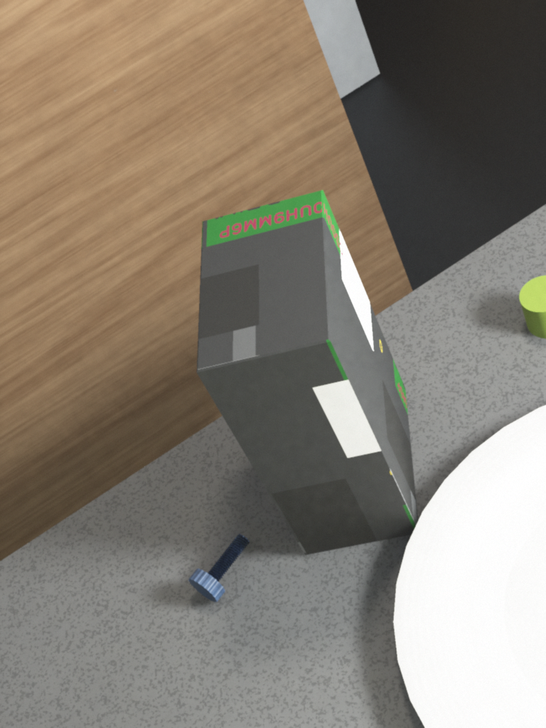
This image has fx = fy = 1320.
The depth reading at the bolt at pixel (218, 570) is 698 mm.
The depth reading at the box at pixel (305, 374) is 589 mm.
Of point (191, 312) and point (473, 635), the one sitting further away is point (191, 312).
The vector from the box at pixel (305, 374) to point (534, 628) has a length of 168 mm.
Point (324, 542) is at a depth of 692 mm.
